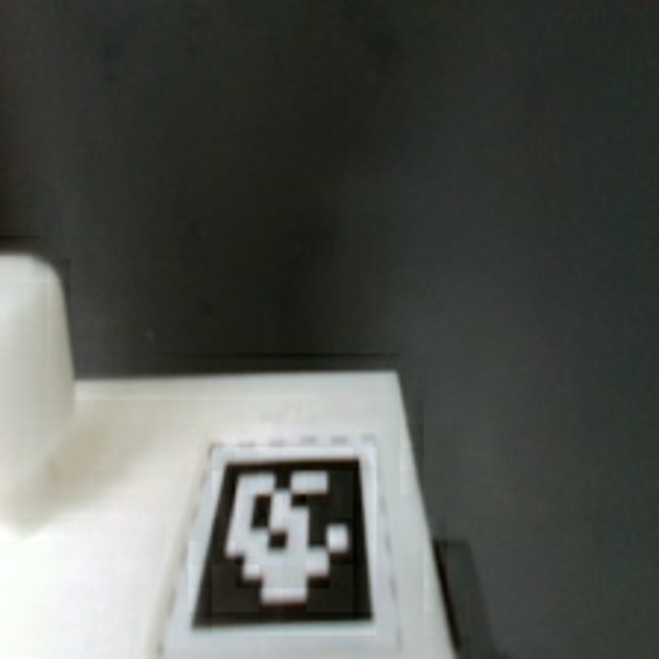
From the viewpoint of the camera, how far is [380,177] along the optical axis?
0.399ft

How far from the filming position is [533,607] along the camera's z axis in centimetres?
15.4

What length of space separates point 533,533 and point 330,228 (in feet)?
0.280

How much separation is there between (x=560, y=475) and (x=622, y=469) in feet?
0.061

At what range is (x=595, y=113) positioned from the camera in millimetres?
118

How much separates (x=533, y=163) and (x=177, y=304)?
9.8 cm

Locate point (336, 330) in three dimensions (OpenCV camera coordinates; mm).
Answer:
(1, 1, 132)

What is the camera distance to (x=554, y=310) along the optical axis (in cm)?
13.0

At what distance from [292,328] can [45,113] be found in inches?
2.76

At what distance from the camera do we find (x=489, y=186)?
0.400 ft

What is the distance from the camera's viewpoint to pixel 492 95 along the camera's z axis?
11.7 centimetres

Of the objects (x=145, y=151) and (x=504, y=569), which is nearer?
(x=145, y=151)

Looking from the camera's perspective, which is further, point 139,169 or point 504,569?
point 504,569

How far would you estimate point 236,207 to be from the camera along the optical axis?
12.4cm

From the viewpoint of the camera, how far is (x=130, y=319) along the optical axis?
0.131 metres

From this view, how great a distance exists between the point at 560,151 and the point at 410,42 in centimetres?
4.2

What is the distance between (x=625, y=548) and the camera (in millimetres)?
149

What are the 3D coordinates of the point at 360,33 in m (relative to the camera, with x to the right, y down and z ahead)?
(0.006, -0.040, 0.114)

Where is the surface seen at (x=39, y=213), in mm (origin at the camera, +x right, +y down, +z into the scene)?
(-78, -17, 124)
